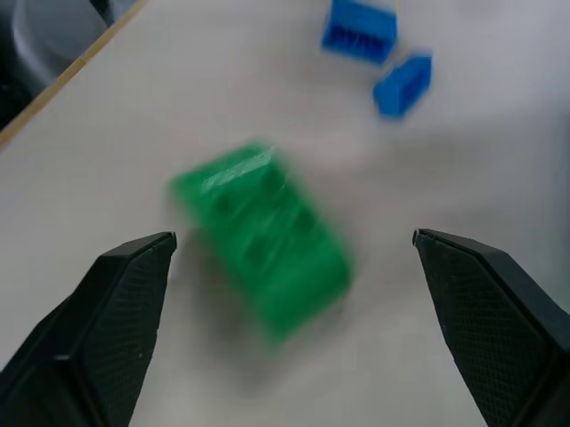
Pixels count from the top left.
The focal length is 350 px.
Operator: How wide does the hand have to open to take the block at (x=286, y=261)? Measure in meters. Leave out the unit.
Robot: 0.031
Operator: Determine the length of the block at (x=286, y=261). Measure in meters. Leave out the unit.
Robot: 0.057
Operator: If I'm looking through this camera, how far away is the block at (x=286, y=261)? Measure in meters. Leave out the unit.
Robot: 0.098
